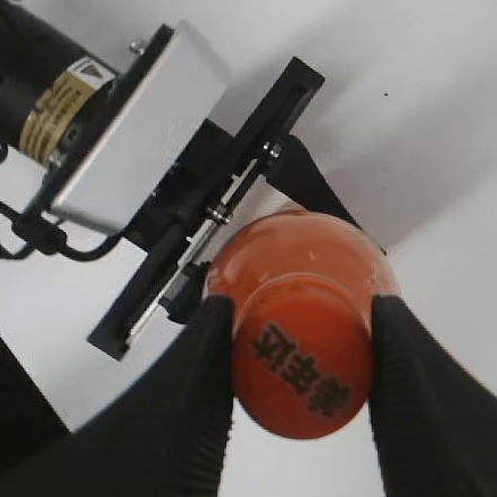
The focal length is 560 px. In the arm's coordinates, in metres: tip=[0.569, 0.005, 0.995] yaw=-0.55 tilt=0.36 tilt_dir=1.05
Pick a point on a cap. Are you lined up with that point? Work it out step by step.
Cap: pixel (304, 370)
Spot straight below the gripper: (304, 339)
Error right in the image ~ -0.001 m
Error up in the image ~ -0.002 m
Image right, in the arm's axes = (cos(yaw), sin(yaw)) = (cos(-0.55), sin(-0.55)) = (0.853, -0.523)
Image up, in the arm's axes = (-sin(yaw), cos(yaw)) = (0.523, 0.853)
Move = error right * image right + error up * image up = -0.001 * (0.853, -0.523) + (-0.002) * (0.523, 0.853) = (-0.002, -0.001) m
Goal = tip + move = (0.569, 0.005) + (-0.002, -0.001) = (0.567, 0.004) m
Distance to move = sqrt((-0.002)**2 + (-0.001)**2) = 0.002 m
Lined up (within 0.02 m)? 0.002 < 0.02, so yes
